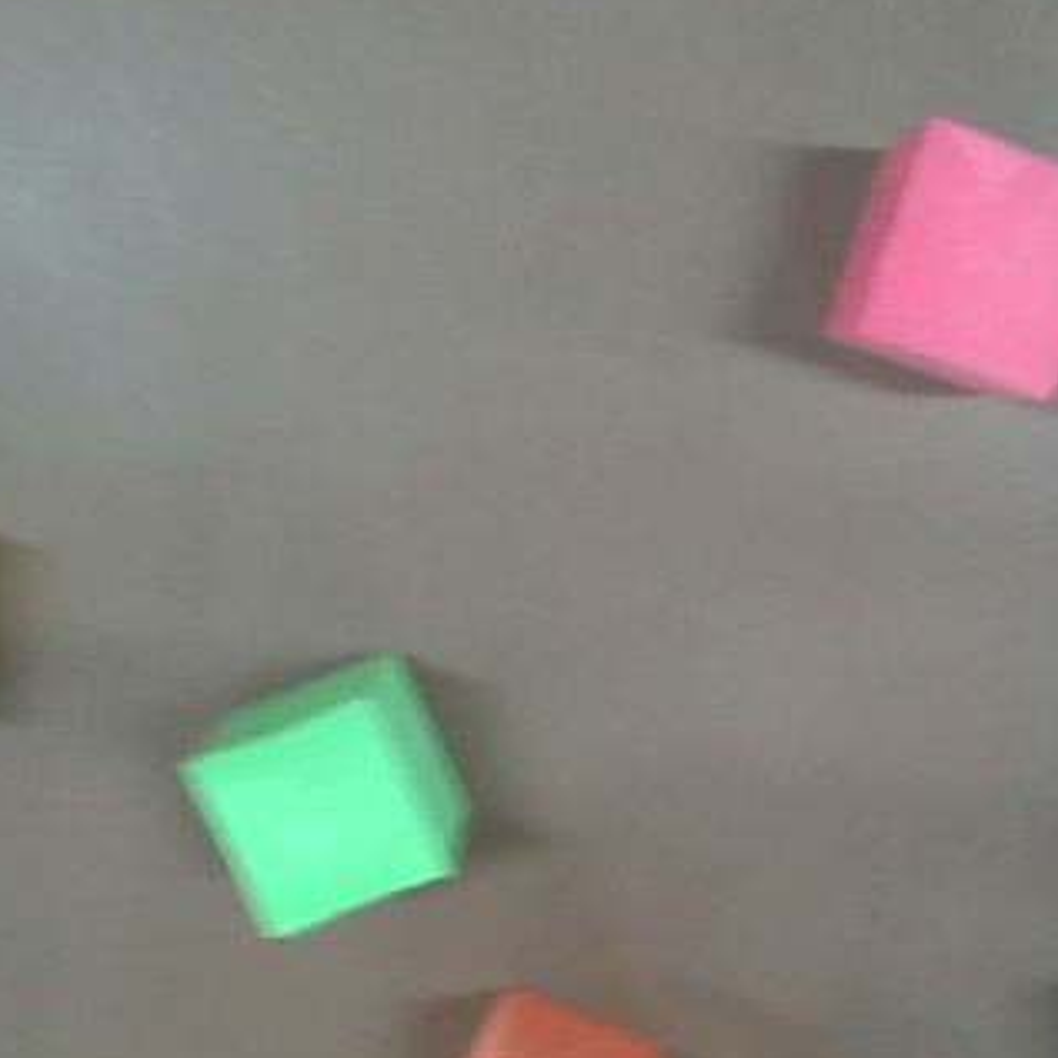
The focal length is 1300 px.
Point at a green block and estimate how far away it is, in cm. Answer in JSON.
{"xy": [325, 789], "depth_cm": 39.0}
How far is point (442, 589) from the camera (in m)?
0.434
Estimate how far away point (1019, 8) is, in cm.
38.8
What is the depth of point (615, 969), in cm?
47.3
